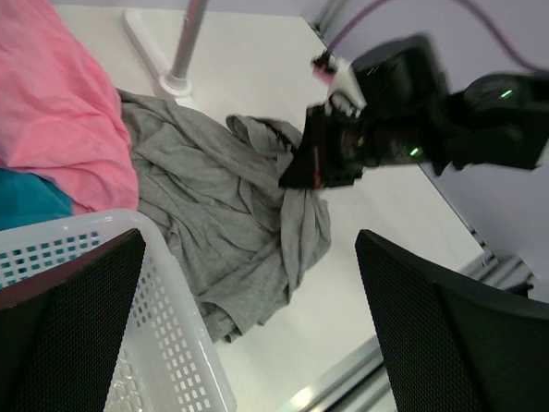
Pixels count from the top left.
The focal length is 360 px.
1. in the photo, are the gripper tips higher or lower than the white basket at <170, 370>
higher
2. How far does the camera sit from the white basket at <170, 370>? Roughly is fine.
13in
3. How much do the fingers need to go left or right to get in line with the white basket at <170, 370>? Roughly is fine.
3in to the left
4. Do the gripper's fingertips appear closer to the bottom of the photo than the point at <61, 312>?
no
